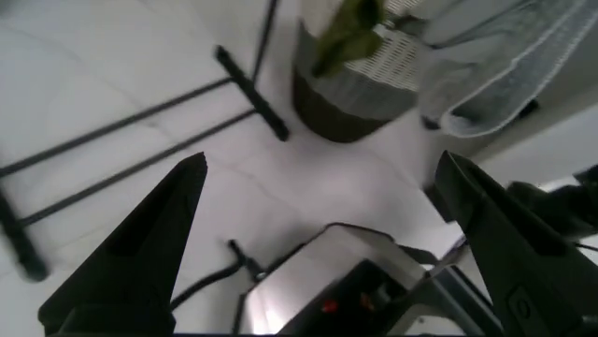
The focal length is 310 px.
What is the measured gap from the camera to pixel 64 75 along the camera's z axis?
0.885 meters

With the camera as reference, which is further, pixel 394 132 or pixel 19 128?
pixel 394 132

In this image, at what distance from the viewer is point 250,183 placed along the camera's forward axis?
917 mm

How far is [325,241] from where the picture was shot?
0.646m

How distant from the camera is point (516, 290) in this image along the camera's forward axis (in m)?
0.137

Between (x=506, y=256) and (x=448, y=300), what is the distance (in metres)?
0.366

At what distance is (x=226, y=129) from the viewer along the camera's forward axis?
0.965 m

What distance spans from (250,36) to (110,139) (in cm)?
63.3

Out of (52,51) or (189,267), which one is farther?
(52,51)

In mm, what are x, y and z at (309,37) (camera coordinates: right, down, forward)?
(32, -342, 784)

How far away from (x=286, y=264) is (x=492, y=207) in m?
0.493

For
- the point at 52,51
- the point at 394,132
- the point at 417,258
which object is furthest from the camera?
the point at 394,132

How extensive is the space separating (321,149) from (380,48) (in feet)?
1.449

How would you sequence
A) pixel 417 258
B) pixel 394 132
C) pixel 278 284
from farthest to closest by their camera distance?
1. pixel 394 132
2. pixel 417 258
3. pixel 278 284

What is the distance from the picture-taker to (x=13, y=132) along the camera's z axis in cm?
78.6

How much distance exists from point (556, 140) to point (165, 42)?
46.29 inches

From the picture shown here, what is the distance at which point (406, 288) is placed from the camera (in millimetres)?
650

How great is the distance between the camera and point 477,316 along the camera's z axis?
43.5 cm

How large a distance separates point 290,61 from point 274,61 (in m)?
0.063

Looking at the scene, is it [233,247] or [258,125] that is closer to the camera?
[233,247]

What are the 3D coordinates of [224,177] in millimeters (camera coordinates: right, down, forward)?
(-217, 23, 902)

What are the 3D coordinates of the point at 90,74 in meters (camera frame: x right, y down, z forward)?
(-0.630, -0.290, 0.909)

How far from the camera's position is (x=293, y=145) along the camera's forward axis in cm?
101.6
